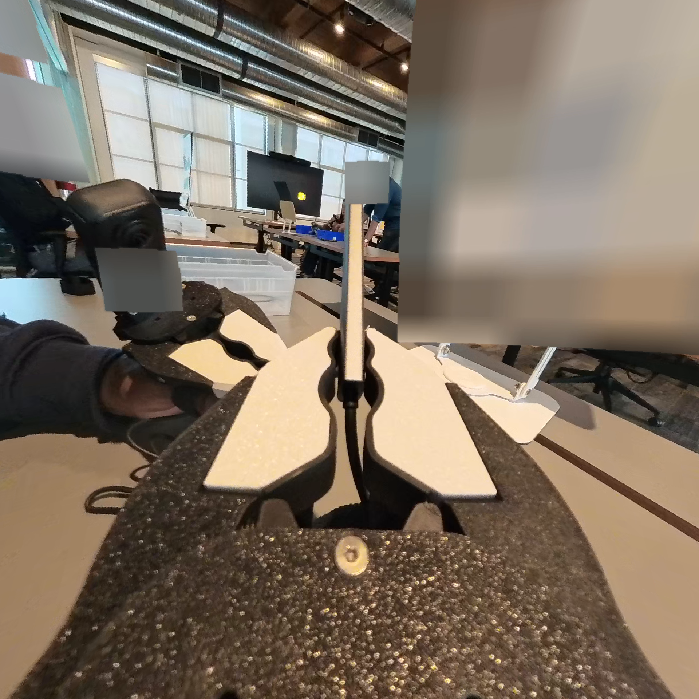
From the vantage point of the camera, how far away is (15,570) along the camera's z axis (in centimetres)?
16.3

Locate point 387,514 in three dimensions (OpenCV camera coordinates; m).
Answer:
(0.029, 0.126, 0.223)

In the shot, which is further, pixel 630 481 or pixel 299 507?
pixel 630 481

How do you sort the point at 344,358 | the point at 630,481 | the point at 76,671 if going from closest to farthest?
1. the point at 76,671
2. the point at 344,358
3. the point at 630,481

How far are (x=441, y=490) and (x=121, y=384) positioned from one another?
27.4cm

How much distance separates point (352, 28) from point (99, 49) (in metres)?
4.115

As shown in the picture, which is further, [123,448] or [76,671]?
[123,448]

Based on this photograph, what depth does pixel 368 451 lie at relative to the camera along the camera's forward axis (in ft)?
0.238

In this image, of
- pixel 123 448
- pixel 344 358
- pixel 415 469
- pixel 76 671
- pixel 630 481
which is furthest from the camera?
pixel 630 481

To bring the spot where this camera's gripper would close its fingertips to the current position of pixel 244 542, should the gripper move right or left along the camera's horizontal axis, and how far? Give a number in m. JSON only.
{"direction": "left", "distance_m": 0.019}

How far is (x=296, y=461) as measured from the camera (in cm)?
6.9

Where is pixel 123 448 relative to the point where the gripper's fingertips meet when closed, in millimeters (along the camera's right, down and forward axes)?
(-193, 92, 104)

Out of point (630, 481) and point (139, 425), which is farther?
point (630, 481)

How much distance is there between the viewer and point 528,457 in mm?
73

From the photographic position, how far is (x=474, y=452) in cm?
7.3

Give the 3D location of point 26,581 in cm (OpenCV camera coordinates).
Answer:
(-17.6, 12.6, 15.9)

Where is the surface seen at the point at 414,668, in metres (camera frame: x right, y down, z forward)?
(0.009, 0.042, 0.039)

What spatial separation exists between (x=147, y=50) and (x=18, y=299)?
6.914 meters

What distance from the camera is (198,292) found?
0.779 feet

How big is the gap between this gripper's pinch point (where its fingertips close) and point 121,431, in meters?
0.248

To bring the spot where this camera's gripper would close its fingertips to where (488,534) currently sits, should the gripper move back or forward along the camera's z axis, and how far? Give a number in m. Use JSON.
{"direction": "back", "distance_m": 0.087}

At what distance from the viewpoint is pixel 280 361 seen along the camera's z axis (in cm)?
10.3

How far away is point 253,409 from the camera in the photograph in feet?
0.273

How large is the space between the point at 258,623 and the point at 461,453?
0.175 ft

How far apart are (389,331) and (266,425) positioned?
1.779ft

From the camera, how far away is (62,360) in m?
0.240

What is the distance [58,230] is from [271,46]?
403.0cm
